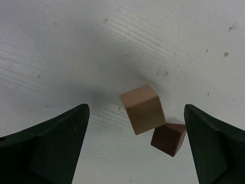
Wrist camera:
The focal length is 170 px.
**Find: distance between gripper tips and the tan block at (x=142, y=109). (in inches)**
about 0.3 in

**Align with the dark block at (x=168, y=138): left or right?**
right

